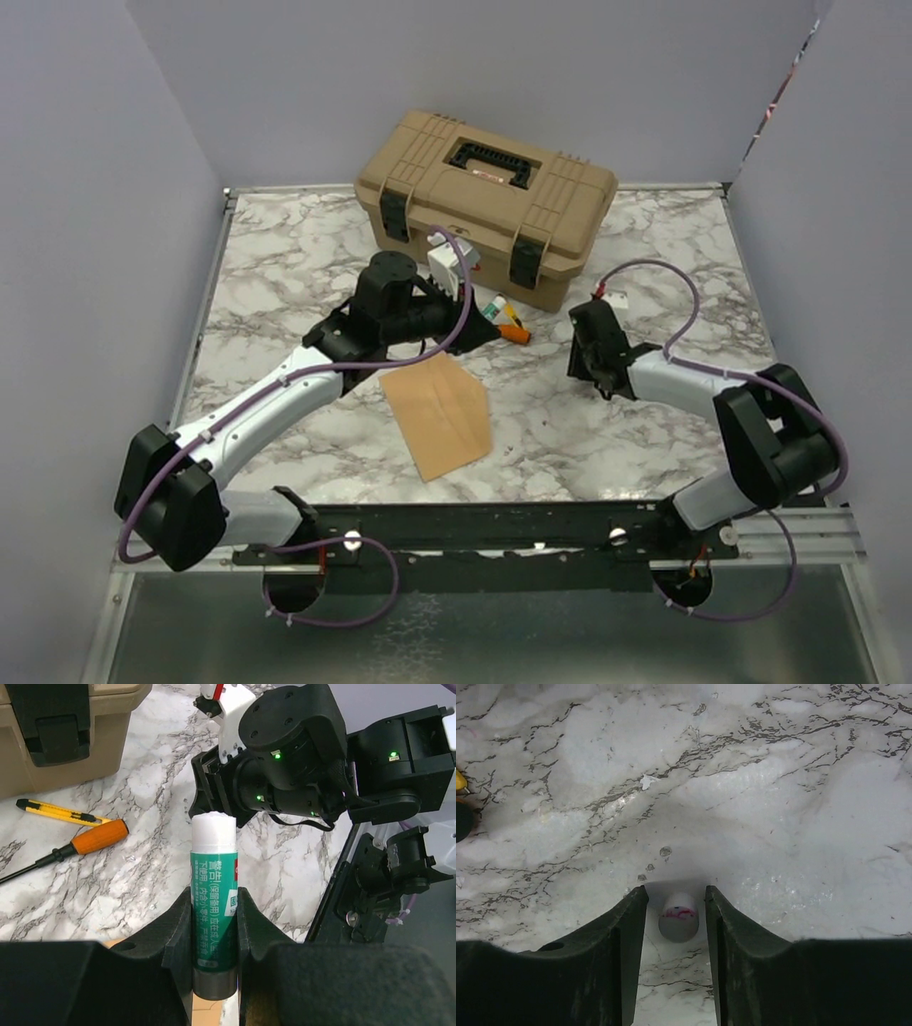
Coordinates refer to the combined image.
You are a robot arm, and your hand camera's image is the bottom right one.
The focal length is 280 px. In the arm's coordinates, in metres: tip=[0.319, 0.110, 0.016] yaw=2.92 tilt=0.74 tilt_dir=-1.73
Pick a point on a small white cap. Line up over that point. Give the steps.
Small white cap: pixel (678, 916)
Going straight down, the gripper lands at: (675, 893)
Offset right in the picture ≈ 0.004 m
Offset up in the picture ≈ -0.007 m
Picture right, in the arm's axes = (cos(yaw), sin(yaw)) = (cos(2.92), sin(2.92)) = (-0.976, 0.220)
Picture up, in the arm's axes = (-sin(yaw), cos(yaw)) = (-0.220, -0.976)
Move = offset right · picture right + offset up · picture up = 0.004 · (-0.976, 0.220) + (-0.007) · (-0.220, -0.976) = (-0.002, 0.008) m
Target = tip + move = (0.319, 0.110) + (-0.002, 0.008) = (0.317, 0.118) m
Length of the move = √((-0.002)² + 0.008²) = 0.008 m
Lined up before moving (within 0.02 m)? 0.008 < 0.02, so yes
